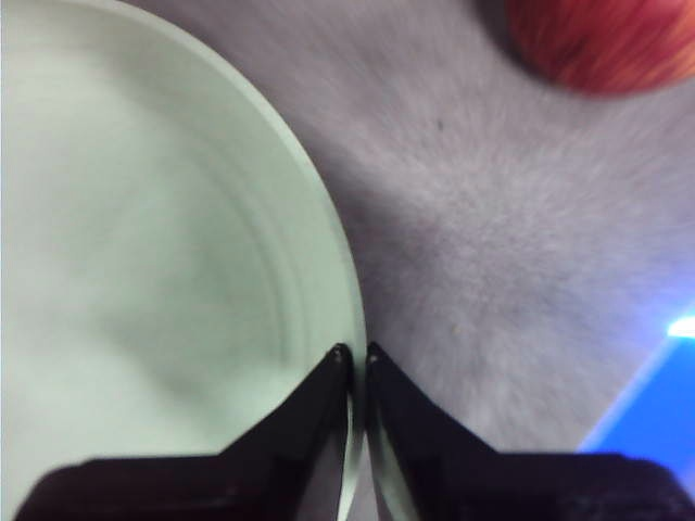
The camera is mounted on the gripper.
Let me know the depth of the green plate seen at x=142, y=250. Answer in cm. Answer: Around 16.1 centimeters.
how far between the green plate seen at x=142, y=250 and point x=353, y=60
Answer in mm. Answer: Estimated: 92 millimeters.
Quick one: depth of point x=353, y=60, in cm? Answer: I'd estimate 16.2 centimeters.
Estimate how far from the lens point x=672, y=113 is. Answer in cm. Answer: Its depth is about 16.0 centimeters.
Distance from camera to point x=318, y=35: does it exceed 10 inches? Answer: No
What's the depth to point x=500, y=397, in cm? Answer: 16.0 centimeters.
